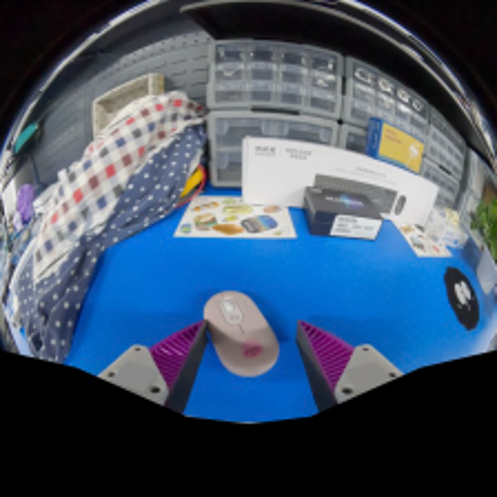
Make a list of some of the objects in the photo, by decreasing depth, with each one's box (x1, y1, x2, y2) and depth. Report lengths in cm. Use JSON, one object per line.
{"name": "food picture card", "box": [175, 195, 297, 240], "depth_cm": 37.0}
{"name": "clear plastic drawer cabinet", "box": [206, 111, 339, 186], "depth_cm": 35.8}
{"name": "white keyboard box", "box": [242, 138, 439, 226], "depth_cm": 35.4}
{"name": "clear plastic drawer cabinet", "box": [337, 124, 368, 153], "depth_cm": 33.9}
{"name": "black box", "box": [304, 186, 382, 240], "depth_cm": 30.1}

